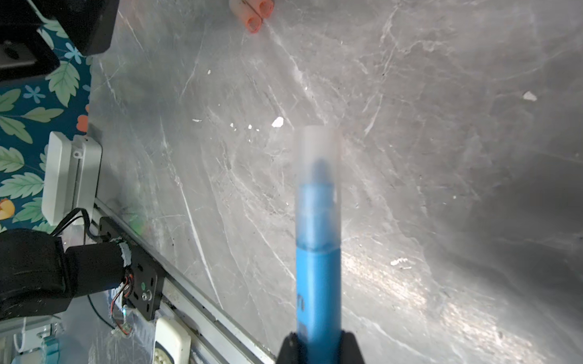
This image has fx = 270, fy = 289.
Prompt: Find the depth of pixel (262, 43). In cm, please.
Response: 26.0

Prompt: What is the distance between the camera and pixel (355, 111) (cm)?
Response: 19.6

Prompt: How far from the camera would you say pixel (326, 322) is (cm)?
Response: 7.7

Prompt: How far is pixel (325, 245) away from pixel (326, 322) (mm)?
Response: 22

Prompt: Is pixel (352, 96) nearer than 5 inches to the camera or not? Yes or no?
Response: no

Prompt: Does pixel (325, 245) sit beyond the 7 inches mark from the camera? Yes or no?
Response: no

